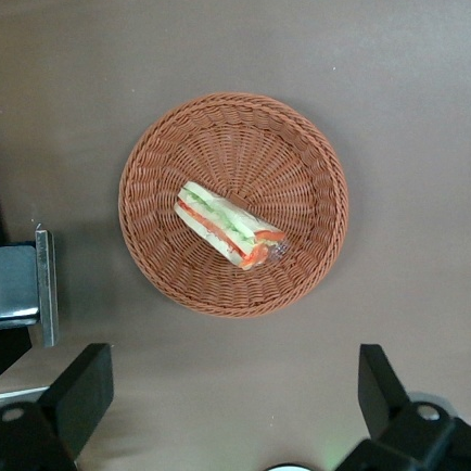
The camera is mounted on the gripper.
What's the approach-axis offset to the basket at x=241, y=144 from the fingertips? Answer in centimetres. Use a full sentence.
Counting only the direction the gripper points, the basket is ahead of the jaw tips by 41.3 centimeters.
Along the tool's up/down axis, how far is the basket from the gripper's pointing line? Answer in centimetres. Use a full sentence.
On the wrist cam picture, the basket is away from where the fingers aim, vertically, by 7.9 centimeters up.
